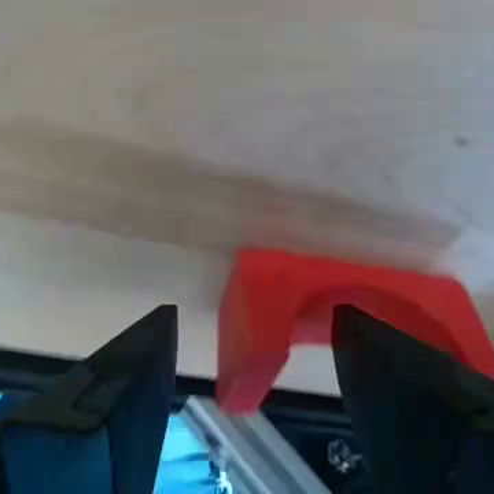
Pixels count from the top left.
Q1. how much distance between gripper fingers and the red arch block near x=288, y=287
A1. 1.2 centimeters

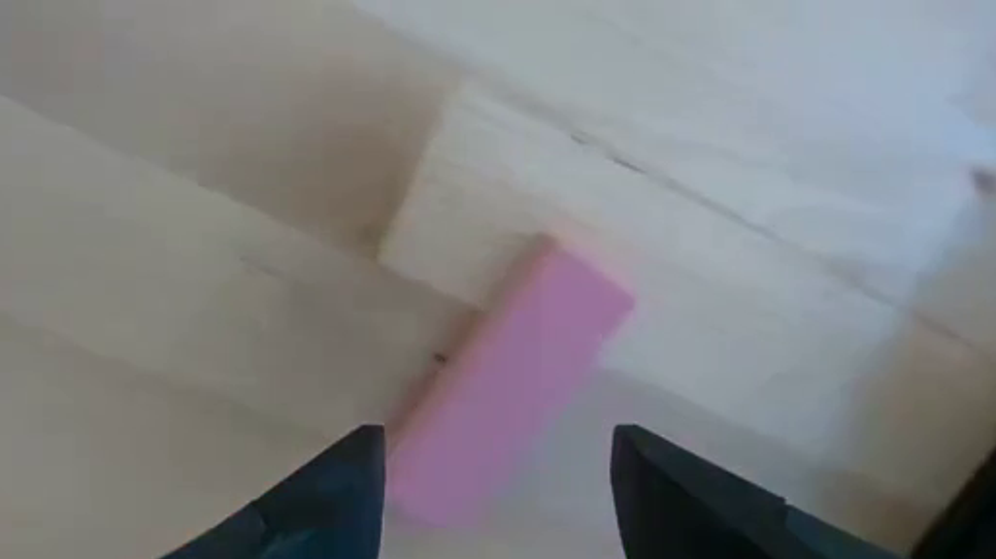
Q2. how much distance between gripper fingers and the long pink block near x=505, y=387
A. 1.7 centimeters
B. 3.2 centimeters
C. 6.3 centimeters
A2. C

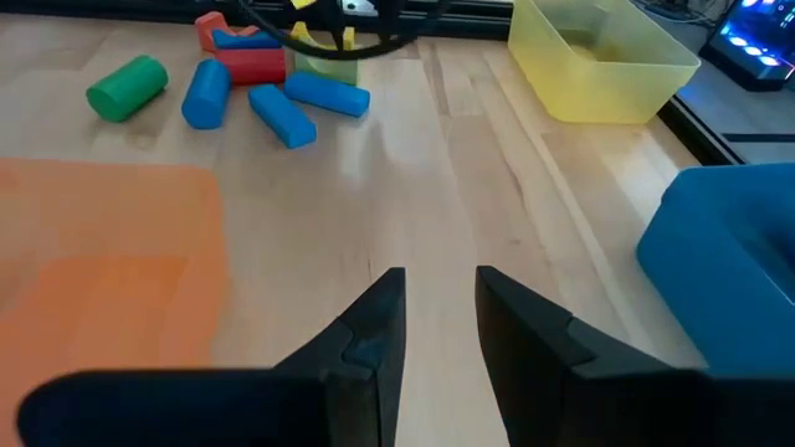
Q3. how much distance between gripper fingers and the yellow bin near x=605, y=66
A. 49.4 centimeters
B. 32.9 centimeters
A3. B

